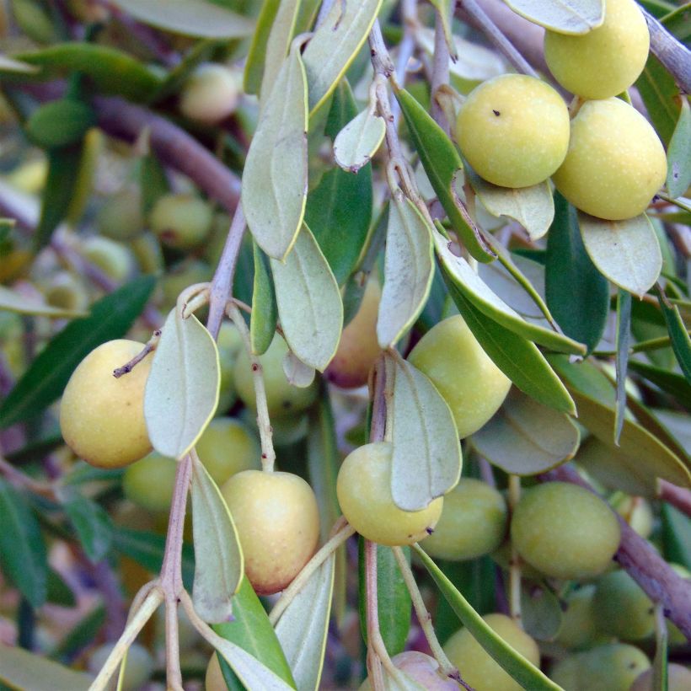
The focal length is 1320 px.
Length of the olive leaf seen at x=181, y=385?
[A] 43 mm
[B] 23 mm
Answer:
[B] 23 mm
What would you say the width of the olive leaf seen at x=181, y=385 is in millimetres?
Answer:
12 mm
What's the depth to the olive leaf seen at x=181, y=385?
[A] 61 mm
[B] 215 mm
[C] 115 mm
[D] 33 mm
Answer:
[B] 215 mm
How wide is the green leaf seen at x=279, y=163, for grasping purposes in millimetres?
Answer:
10 mm
